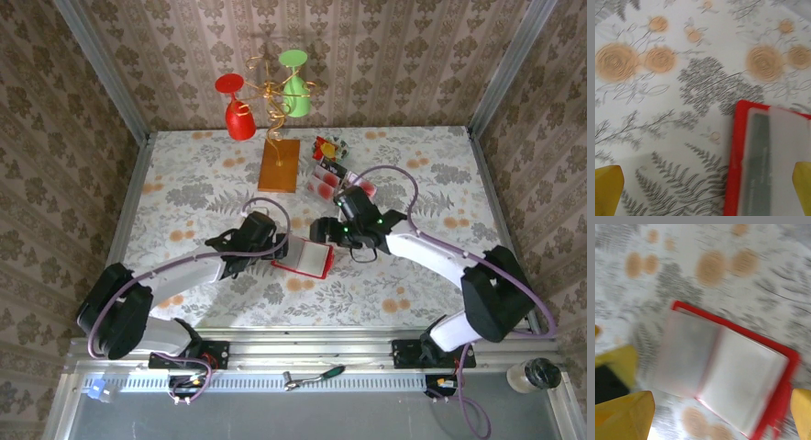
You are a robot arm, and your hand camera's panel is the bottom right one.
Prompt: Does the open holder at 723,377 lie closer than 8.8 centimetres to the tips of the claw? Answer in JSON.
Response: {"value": false}

